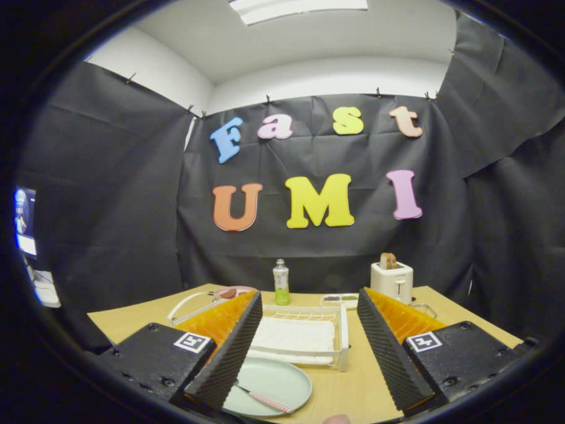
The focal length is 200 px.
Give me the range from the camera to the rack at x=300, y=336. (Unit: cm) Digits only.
41.1

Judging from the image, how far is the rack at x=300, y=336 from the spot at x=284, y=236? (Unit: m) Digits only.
0.651

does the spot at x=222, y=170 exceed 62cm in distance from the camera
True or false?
True.

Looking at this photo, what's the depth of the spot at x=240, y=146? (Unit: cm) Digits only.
119.3

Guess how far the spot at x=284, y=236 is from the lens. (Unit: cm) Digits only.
102.2

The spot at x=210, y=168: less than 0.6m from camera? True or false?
False.

